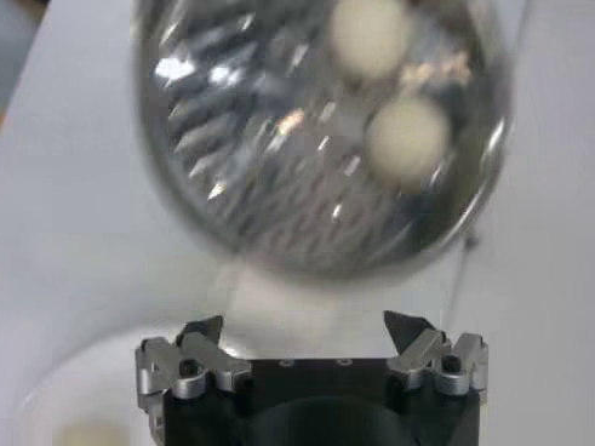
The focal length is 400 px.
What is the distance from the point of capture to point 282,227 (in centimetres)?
33.9

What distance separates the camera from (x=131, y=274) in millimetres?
434

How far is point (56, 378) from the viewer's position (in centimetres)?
38.7

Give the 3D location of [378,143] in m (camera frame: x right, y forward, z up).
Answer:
(0.072, 0.361, 0.071)

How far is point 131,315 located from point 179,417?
0.331m

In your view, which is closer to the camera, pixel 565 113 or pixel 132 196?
pixel 132 196

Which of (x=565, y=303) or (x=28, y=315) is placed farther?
(x=565, y=303)

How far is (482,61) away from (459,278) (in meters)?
0.317

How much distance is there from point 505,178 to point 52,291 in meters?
0.614

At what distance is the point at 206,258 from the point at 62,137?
0.661 feet

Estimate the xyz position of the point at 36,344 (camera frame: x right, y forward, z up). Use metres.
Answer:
(-0.270, 0.402, -0.126)

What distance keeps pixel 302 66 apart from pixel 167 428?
0.304 m

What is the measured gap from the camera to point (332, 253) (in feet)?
1.130

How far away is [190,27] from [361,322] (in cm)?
38.8

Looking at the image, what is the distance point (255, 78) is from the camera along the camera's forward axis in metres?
0.336

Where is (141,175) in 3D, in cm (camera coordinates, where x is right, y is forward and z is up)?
(-17.5, 44.3, 5.3)

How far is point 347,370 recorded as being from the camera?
15.8cm

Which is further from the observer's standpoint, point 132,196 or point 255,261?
point 132,196

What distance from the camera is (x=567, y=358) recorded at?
0.625m

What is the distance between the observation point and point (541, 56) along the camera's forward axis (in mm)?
624

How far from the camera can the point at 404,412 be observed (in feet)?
0.458

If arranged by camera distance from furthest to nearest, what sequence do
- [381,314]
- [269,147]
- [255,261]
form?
[381,314]
[269,147]
[255,261]

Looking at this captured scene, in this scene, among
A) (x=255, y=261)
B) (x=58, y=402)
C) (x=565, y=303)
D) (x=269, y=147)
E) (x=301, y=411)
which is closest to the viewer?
(x=301, y=411)
